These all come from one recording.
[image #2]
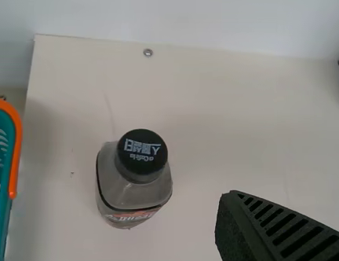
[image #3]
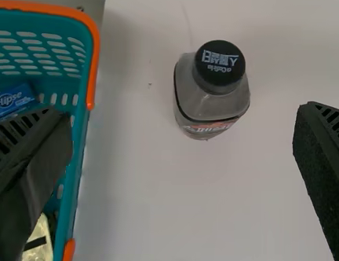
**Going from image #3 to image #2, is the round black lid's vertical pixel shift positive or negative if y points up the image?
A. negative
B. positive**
A. negative

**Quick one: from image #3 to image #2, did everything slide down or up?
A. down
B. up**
A. down

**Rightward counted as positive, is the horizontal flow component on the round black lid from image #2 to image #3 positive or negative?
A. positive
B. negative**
A. positive

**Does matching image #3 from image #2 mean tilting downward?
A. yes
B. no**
A. yes

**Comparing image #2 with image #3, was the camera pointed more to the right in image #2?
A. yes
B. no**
A. yes

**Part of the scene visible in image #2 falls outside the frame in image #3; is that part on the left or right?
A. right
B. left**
A. right

